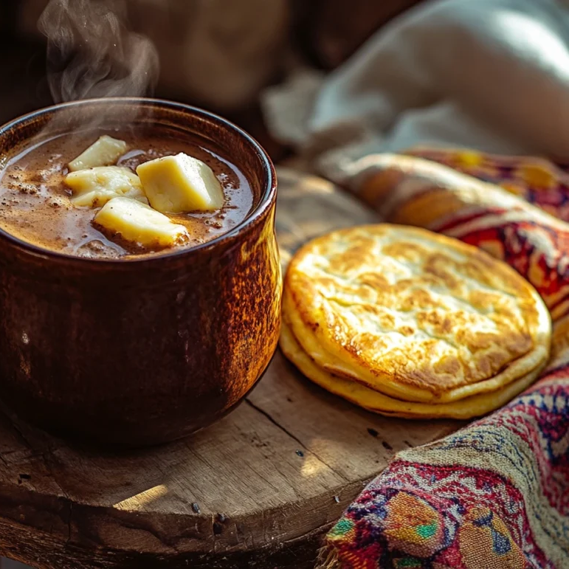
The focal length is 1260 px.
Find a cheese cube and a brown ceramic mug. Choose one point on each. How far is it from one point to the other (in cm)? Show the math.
Cheese cube: pixel (139, 223), depth: about 38.8 cm
Brown ceramic mug: pixel (105, 307), depth: about 37.5 cm
Difference across the image: about 2.7 cm
Depth difference = 38.8 - 37.5 = 1.3 cm
Straight-line distance = sqrt(difference across the image^2 + depth difference^2) = sqrt(2.7^2 + 1.3^2) = 3.0 cm
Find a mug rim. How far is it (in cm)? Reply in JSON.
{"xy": [161, 255], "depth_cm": 36.9}
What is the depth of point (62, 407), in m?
0.395
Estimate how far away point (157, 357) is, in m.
0.385
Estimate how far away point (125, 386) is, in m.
0.388
